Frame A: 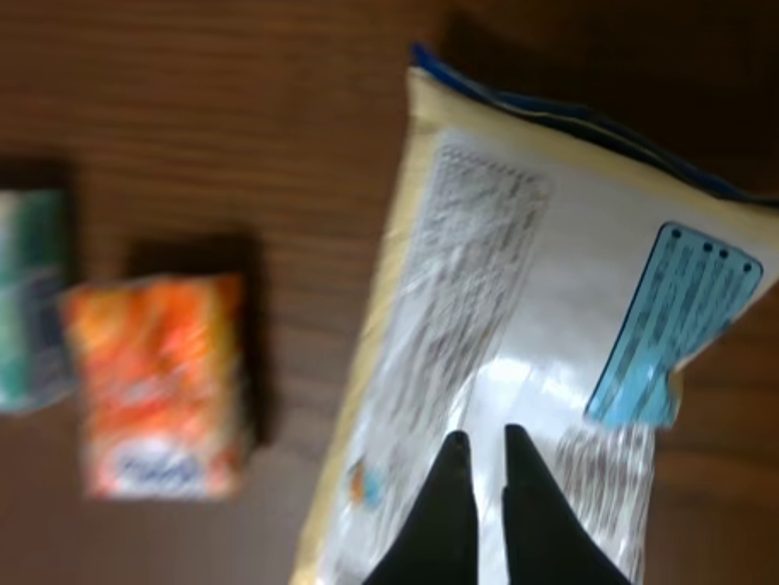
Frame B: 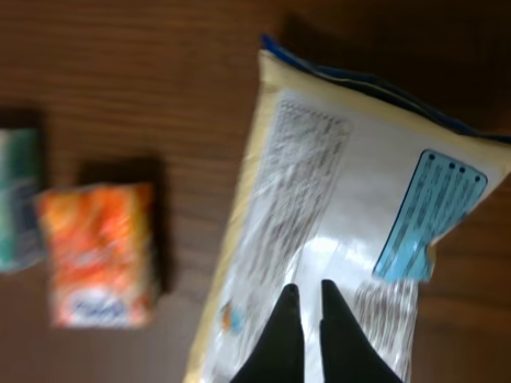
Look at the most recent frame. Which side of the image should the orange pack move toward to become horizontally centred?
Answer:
right
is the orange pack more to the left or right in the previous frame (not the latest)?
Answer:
left
